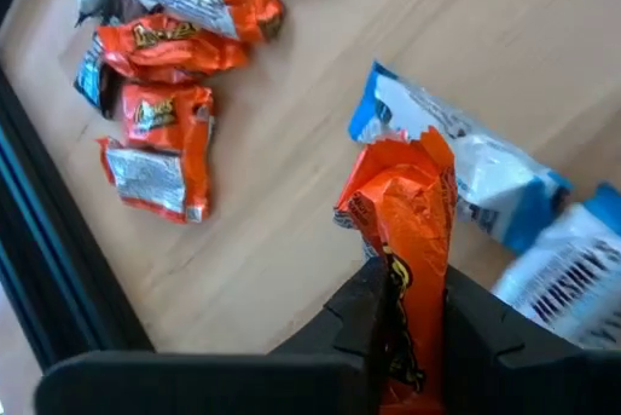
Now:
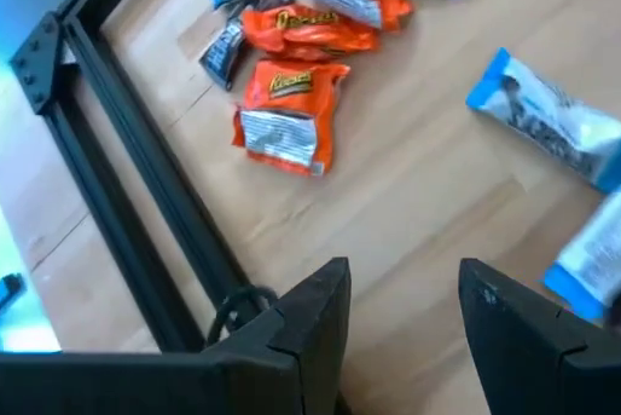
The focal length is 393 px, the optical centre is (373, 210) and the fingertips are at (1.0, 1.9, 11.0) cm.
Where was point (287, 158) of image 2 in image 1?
[158, 203]
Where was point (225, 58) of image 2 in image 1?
[93, 83]
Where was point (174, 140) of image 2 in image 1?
[69, 177]
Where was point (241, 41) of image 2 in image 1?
[103, 64]
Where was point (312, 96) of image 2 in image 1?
[176, 128]
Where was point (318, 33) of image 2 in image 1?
[171, 52]
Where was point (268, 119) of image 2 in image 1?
[132, 160]
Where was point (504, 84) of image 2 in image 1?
[379, 110]
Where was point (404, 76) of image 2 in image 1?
[280, 96]
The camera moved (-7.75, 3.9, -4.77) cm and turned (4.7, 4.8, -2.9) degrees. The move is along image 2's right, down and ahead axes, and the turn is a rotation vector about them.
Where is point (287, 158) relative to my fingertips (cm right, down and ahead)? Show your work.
Same point in image 1: (158, 203)
Lens distortion: small
Corrected for the turn = (158, 203) rotated by (-4.7, -4.8, 2.9) degrees = (113, 223)
Parallax in x = 113 - 287 = -174 px
Pixels from centre = 113 - 373 = -260 px
Depth = (focal length * move right - pixels from centre * move ahead) / parallax = (393 * (-7.75) - (-260) * (-4.77)) / (-174) = (-3045.75 - 1240.2) / (-174) = -4285.95 / (-174) = 24.6 cm
Right of the camera = (x - centre x) * depth / focal length = (287 - 373) * 24.6 / 393 = -5.4 cm
Down from the camera = (y - centre y) * depth / focal length = (158 - 210) * 24.6 / 393 = -3.3 cm
Offset = (right, down, depth) - fingertips = (-5.4, -3.3, 24.6) - (1.0, 1.9, 11.0) = (-6.4, -5.2, 13.6) cm
If I closed now, would that point be between the fingertips? no
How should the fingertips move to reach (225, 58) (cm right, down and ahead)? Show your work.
Same point in image 1: (93, 83)
Lens distortion: small
Corrected for the turn = (93, 83) rotated by (-4.7, -4.8, 2.9) degrees = (55, 95)
Parallax in x = 55 - 225 = -170 px
Pixels from centre = 55 - 373 = -318 px
Depth = (focal length * move right - pixels from centre * move ahead) / parallax = (393 * (-7.75) - (-318) * (-4.77)) / (-170) = (-3045.75 - 1516.86) / (-170) = -4562.61 / (-170) = 26.8 cm
Right of the camera = (x - centre x) * depth / focal length = (225 - 373) * 26.8 / 393 = -10.1 cm
Down from the camera = (y - centre y) * depth / focal length = (58 - 210) * 26.8 / 393 = -10.4 cm
Offset = (right, down, depth) - fingertips = (-10.1, -10.4, 26.8) - (1.0, 1.9, 11.0) = (-11.1, -12.3, 15.8) cm
If I closed now, would that point be between the fingertips? no
